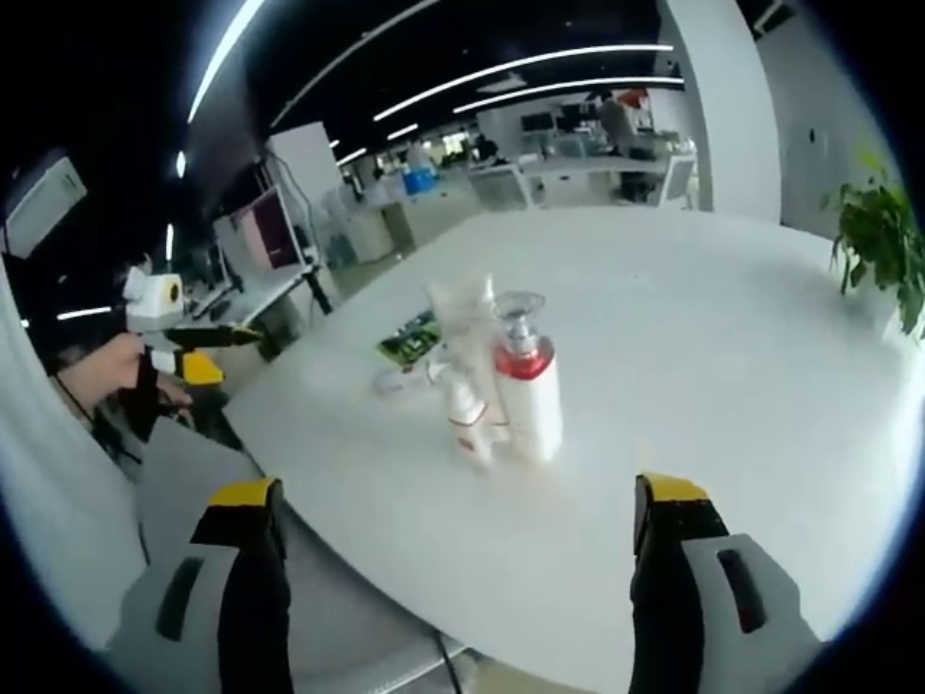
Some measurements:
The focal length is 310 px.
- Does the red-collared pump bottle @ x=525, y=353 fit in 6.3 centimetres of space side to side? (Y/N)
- Y
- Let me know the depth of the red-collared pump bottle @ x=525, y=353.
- 20.7 centimetres
